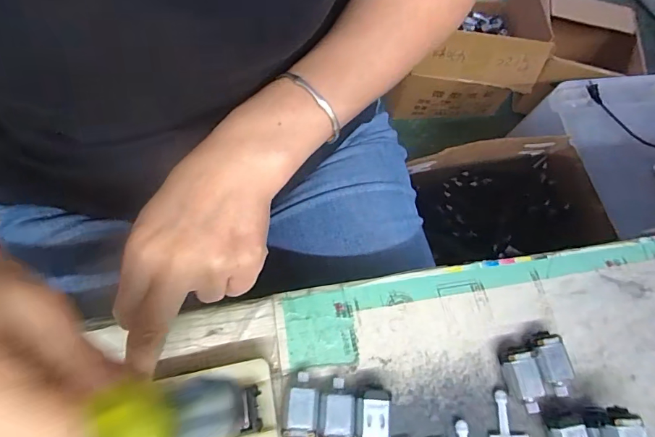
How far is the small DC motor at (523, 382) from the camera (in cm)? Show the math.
Endpoints: (513, 351), (534, 414)
True size ≈ 3.7 cm
Apparent size = √((534 − 513)² + (414 − 351)²) = 66 px
Focal length ≈ 410 px
Depth = focal length × true size ÷ apparent size = 410 × 3.7 ÷ 66 = 23.0 cm
